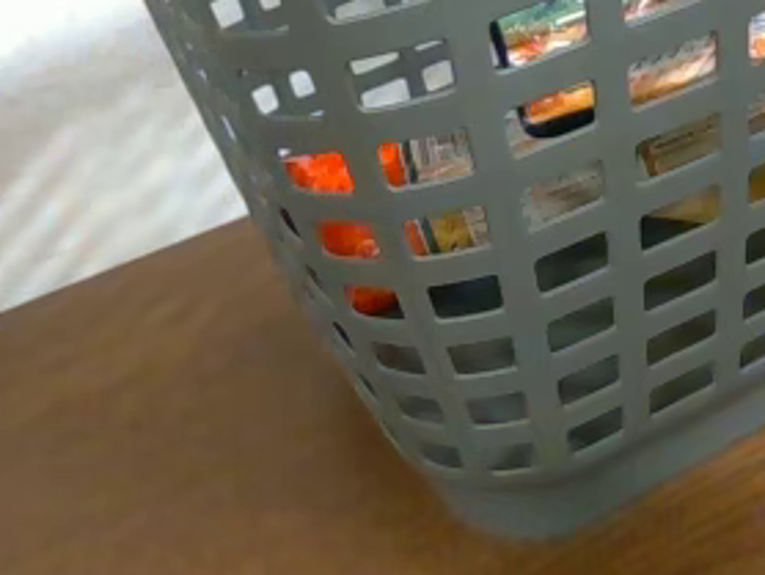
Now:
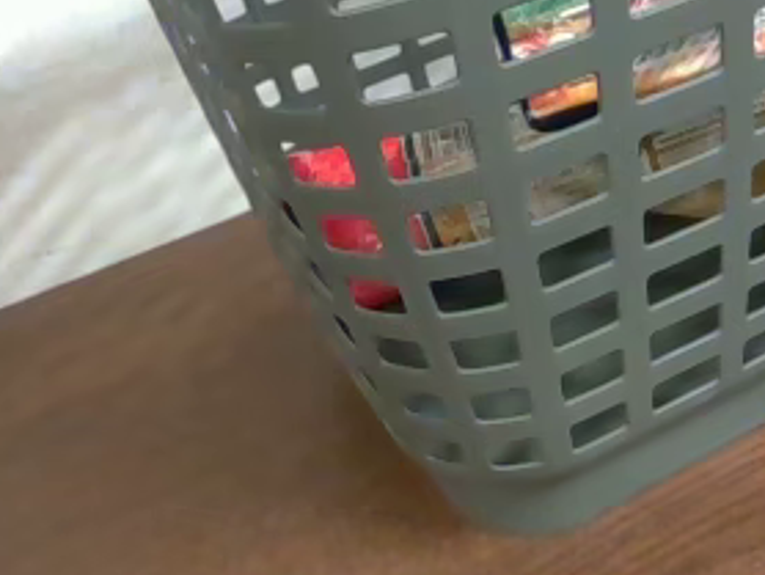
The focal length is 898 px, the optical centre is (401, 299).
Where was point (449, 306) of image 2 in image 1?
[447, 312]
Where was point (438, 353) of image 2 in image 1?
[436, 358]
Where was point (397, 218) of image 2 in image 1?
[394, 224]
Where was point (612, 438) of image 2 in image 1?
[609, 443]
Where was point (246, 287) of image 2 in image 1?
[244, 292]
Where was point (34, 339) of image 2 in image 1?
[32, 344]
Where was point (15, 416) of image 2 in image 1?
[13, 421]
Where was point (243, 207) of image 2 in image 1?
[241, 212]
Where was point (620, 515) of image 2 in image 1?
[617, 519]
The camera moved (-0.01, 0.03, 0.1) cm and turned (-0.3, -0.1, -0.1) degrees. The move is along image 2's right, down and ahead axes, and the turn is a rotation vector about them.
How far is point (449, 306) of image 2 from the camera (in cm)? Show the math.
Same point in image 1: (447, 312)
Lens distortion: small
Without the rotation = (447, 312) rotated by (0.3, 0.1, 0.1) degrees = (449, 307)
Shift in y = 307 - 306 = 1 px, too small to triangulate
Depth by eye: about 26.0 cm
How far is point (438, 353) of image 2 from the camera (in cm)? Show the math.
Same point in image 1: (436, 358)
Lens distortion: small
Without the rotation = (436, 358) rotated by (0.3, 0.1, 0.1) degrees = (437, 353)
Shift in x = 437 - 438 = -1 px, too small to triangulate
Depth by eye: about 26.6 cm
